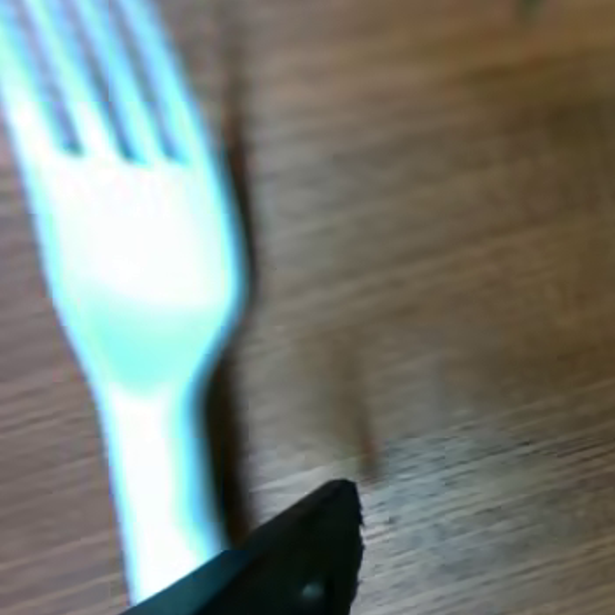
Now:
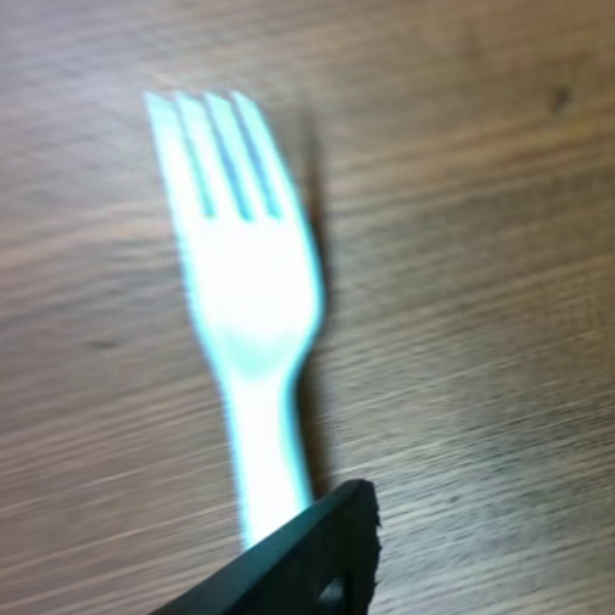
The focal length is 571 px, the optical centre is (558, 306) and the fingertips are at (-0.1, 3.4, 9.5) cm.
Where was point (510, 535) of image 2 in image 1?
[464, 558]
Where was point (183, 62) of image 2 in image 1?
out of view
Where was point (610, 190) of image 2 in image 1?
[595, 126]
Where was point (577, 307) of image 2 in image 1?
[548, 283]
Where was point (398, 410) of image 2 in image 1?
[319, 415]
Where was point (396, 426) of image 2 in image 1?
[311, 436]
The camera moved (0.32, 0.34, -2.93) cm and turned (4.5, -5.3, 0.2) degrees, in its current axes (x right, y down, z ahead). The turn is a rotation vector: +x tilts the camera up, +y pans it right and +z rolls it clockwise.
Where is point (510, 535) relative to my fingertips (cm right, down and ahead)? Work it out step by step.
In image 1: (464, 558)
Lens distortion: small
With the camera's turn undone = (464, 558) rotated by (-4.5, 5.3, -0.2) degrees = (516, 611)
Parallax in y = 611 − 535 = 76 px
Pixels from centre = 611 − 306 = 305 px
Depth = (focal length × move down − pixels from centre × move ahead) / parallax = (571 × 0.34 − 305 × (-2.93)) / 76 = (194.14 − (-893.65)) / 76 = 1087.79 / 76 = 14.3 cm
Right of the camera = (x − centre x) × depth / focal length = (510 − 558) × 14.3 / 571 = -1.2 cm
Down from the camera = (y − centre y) × depth / focal length = (535 − 306) × 14.3 / 571 = 5.7 cm
Offset = (right, down, depth) − fingertips = (-1.2, 5.7, 14.3) − (-0.1, 3.4, 9.5) = (-1.1, 2.3, 4.8) cm
Between the fingers? no
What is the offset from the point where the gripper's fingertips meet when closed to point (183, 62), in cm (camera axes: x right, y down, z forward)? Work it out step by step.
In image 1: out of view, so can't triangulate
Estimated depth ≈ 11.1 cm
Right of the camera = (x − centre x) × depth / focal length = (183 − 558) × 11.1 / 571 = -7.3 cm
Down from the camera = (y − centre y) × depth / focal length = (62 − 306) × 11.1 / 571 = -4.7 cm
Offset = (right, down, depth) − fingertips = (-7.3, -4.7, 11.1) − (-0.1, 3.4, 9.5) = (-7.2, -8.1, 1.6) cm
Between the fingers? no
